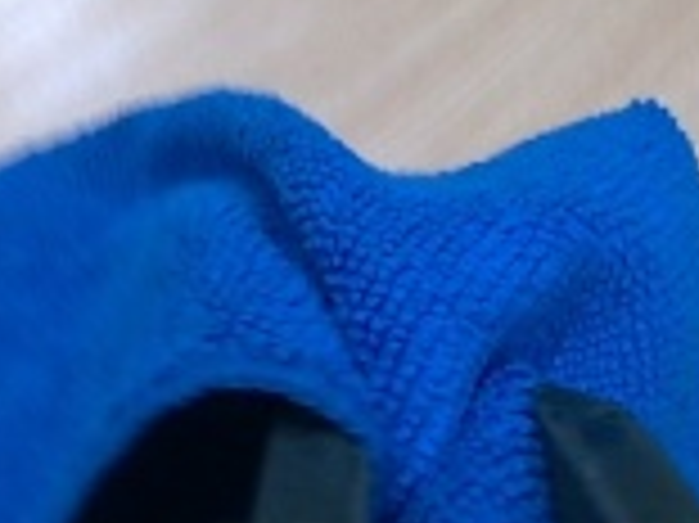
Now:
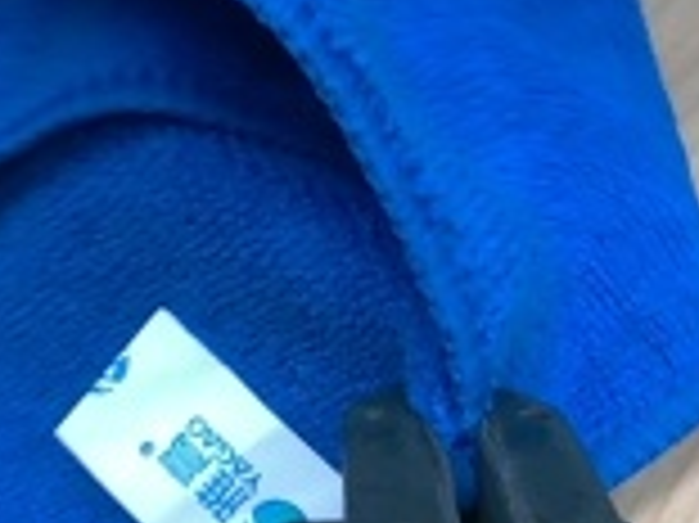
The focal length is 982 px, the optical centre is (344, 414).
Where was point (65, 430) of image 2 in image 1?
out of view
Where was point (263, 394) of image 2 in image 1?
out of view
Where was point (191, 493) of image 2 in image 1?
out of view
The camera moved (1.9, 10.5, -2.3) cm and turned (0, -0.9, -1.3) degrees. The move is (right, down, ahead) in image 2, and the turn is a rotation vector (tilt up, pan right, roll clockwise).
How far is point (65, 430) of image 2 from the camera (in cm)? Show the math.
Same point in image 1: out of view, so can't triangulate
Depth by eye ≈ 10.9 cm
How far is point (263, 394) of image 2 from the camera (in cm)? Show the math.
Same point in image 1: out of view, so can't triangulate
Depth by eye ≈ 10.5 cm
